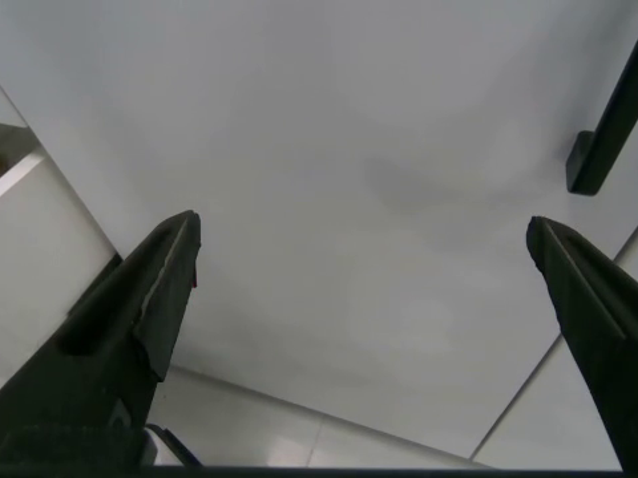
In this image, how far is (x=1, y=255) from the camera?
0.37 meters

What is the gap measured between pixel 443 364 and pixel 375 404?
0.473ft

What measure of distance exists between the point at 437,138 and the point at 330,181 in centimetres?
7.5

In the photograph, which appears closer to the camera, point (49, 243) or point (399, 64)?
point (399, 64)

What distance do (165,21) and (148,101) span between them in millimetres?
62

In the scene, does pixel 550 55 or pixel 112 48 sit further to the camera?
pixel 112 48

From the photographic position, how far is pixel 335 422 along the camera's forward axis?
0.57m

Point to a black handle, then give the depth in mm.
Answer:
[630,92], 154 mm

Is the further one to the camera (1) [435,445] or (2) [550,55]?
(1) [435,445]

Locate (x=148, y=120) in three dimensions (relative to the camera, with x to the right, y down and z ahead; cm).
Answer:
(-11.3, -7.9, 29.1)

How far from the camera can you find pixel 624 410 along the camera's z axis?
0.08 meters

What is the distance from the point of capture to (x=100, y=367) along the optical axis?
0.07m

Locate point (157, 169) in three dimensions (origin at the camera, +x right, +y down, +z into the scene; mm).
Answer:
(-120, -52, 327)

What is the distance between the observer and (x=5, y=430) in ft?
0.21

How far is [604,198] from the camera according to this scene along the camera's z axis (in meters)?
0.21

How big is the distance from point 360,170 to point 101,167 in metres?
0.22

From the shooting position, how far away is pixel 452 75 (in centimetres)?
19.7

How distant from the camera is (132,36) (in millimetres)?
243
